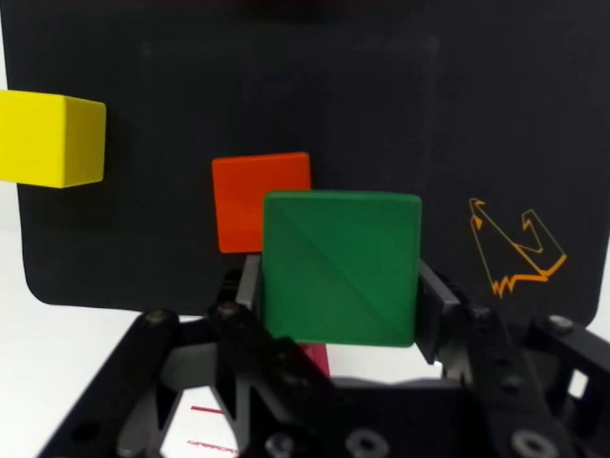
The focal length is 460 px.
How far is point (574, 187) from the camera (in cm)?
26.8
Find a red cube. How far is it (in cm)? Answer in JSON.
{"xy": [241, 203], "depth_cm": 24.0}
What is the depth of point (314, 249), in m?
0.15
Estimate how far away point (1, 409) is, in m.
0.35
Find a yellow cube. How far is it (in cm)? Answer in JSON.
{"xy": [23, 137], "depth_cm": 25.0}
